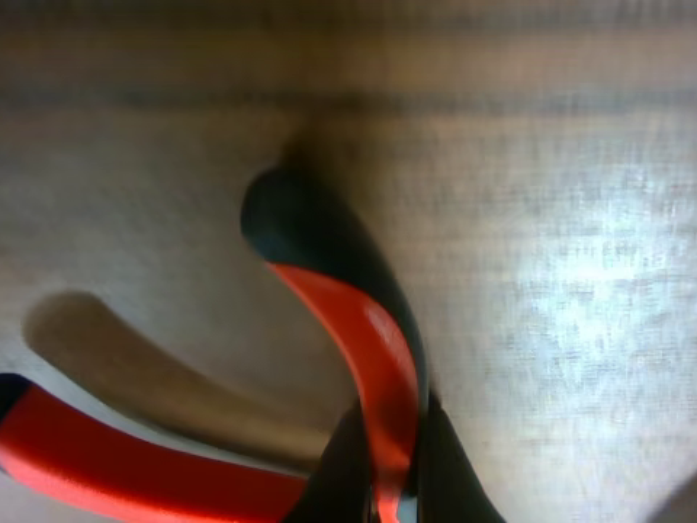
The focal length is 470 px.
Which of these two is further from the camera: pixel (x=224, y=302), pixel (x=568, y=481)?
pixel (x=568, y=481)
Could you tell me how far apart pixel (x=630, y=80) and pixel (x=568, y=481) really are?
9.1cm
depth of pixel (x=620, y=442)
9.8cm
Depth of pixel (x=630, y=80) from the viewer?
5.9cm
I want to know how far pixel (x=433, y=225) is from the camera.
7.3cm
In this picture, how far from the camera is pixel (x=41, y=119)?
6.8cm
